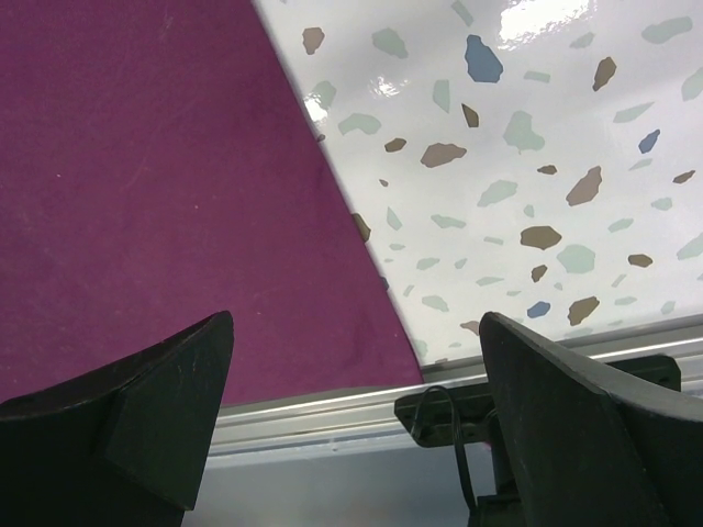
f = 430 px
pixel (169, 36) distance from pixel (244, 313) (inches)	6.8
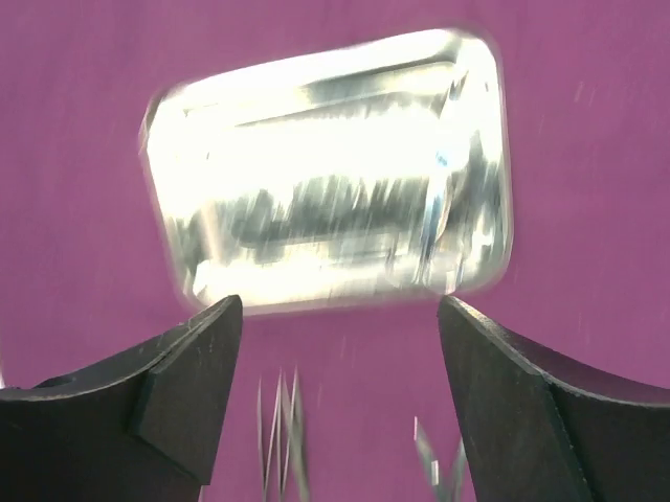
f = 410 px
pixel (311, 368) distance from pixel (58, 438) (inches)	11.0
